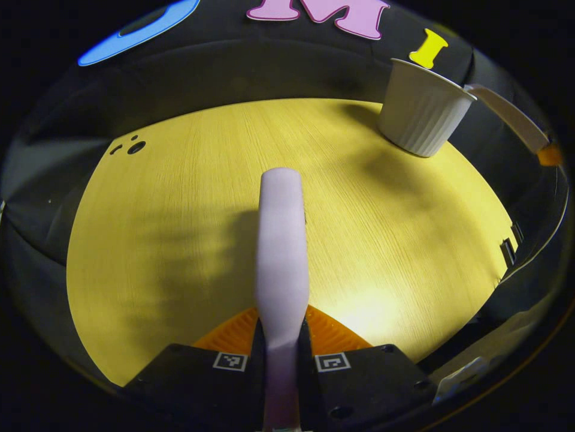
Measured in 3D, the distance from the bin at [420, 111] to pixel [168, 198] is 51.5 cm.
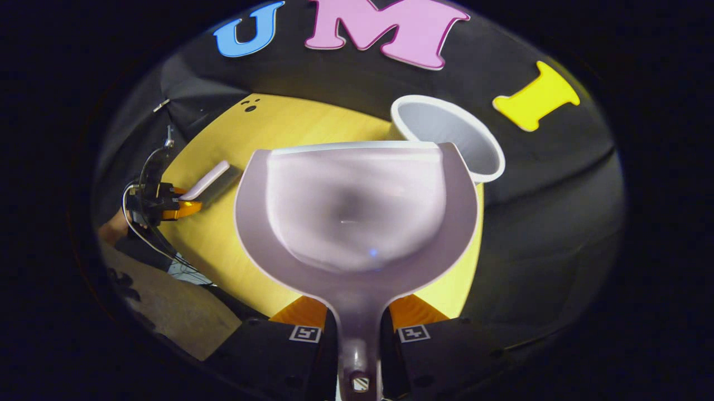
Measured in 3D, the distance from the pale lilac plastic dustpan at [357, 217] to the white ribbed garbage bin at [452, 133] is 37.9 cm.
